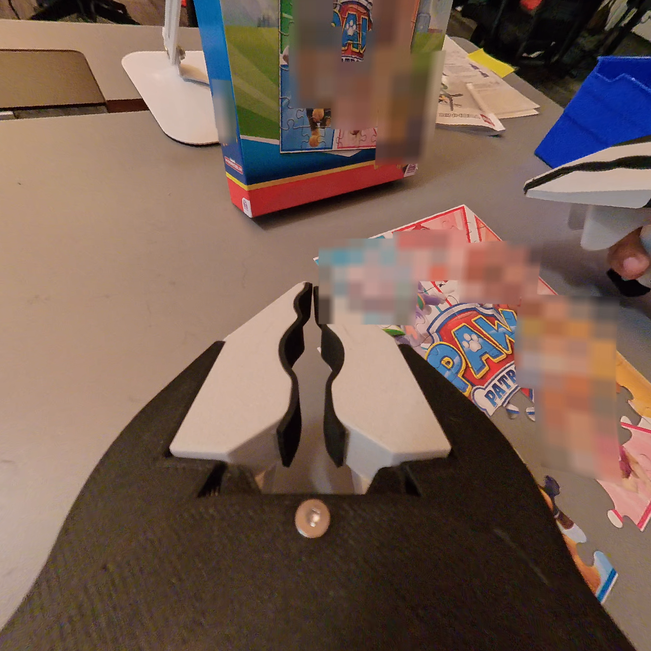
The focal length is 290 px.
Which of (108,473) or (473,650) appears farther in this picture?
(108,473)

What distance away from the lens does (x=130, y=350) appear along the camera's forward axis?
16.9 cm

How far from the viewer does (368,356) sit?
0.092 m

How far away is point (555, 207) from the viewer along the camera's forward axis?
1.156 feet

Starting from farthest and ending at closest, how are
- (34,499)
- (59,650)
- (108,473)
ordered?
1. (34,499)
2. (108,473)
3. (59,650)

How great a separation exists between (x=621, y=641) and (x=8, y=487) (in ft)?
0.675

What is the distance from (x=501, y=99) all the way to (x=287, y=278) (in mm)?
521

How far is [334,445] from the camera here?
82mm

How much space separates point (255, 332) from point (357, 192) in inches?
9.18

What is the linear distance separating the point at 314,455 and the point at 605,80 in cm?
48.6

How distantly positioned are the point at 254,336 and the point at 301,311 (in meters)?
0.026

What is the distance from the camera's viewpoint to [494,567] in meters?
0.046

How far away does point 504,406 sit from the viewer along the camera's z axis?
0.686 feet

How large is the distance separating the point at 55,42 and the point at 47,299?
32.4cm

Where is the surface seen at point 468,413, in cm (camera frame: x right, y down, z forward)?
(3.6, 2.2, 7.5)

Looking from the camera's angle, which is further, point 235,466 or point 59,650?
point 235,466

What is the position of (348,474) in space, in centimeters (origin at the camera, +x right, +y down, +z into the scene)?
(1.2, 8.3, 16.6)

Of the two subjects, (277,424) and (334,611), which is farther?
(277,424)

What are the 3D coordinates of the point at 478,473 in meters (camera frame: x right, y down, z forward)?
(0.032, 0.031, 0.062)

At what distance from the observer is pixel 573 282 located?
29.2cm

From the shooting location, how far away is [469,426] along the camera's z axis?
72 millimetres

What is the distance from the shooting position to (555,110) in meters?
0.504

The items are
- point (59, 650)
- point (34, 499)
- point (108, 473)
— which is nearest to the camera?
point (59, 650)
